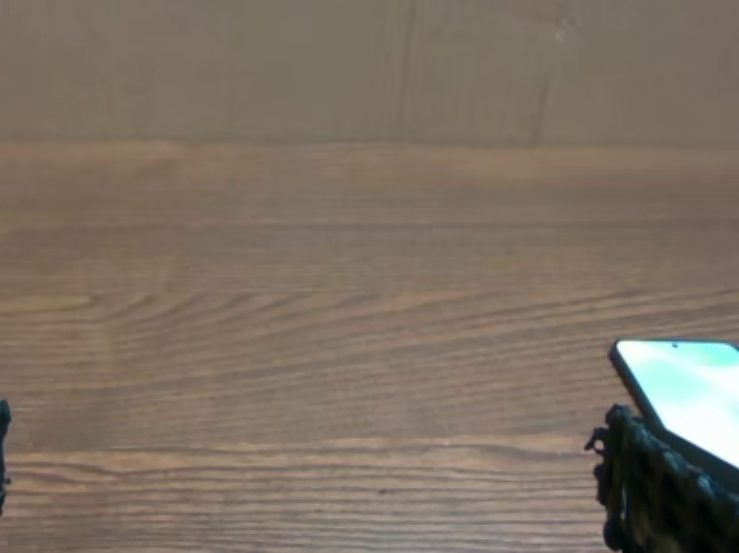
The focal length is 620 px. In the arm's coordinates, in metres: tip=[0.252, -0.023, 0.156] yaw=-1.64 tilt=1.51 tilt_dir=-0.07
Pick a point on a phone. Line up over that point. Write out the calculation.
Phone: pixel (703, 393)
Where the gripper would land: below the image
Gap right in the image ≈ 0.218 m
Gap up in the image ≈ 0.175 m
Image right, in the arm's axes = (cos(yaw), sin(yaw)) = (cos(-1.64), sin(-1.64)) = (-0.069, -0.998)
Image up, in the arm's axes = (-sin(yaw), cos(yaw)) = (0.998, -0.069)
Move = gap right · image right + gap up · image up = 0.218 · (-0.069, -0.998) + 0.175 · (0.998, -0.069) = (0.160, -0.230) m
New position = tip + move = (0.252, -0.023) + (0.160, -0.230) = (0.412, -0.253) m
Length of the move = √(0.160² + (-0.230)²) = 0.280 m
Lined up before the move (within 0.02 m)? 0.280 ≥ 0.02, so no
